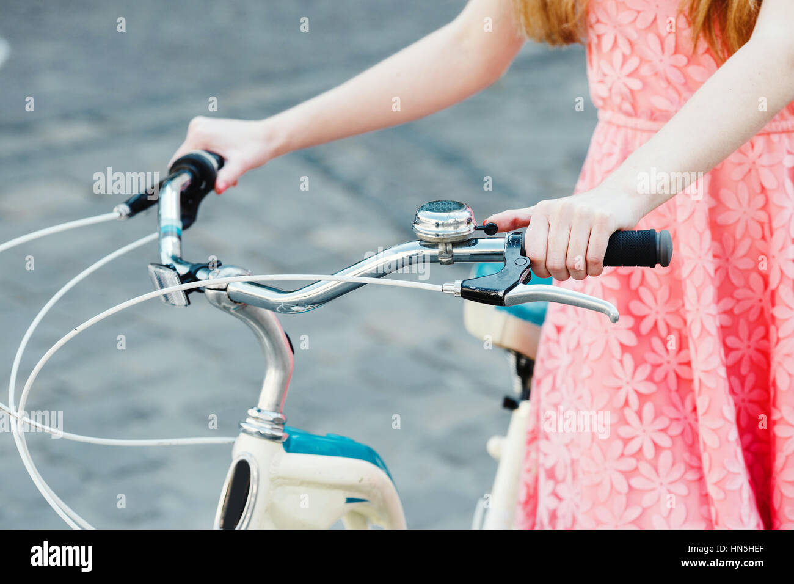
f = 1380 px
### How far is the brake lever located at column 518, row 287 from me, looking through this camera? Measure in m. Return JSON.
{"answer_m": 1.31}

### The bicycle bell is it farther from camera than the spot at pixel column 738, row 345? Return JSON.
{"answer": false}

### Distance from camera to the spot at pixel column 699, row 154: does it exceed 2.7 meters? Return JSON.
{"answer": false}

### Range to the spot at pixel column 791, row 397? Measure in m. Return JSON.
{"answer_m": 1.58}

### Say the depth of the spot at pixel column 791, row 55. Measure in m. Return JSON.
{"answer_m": 1.41}

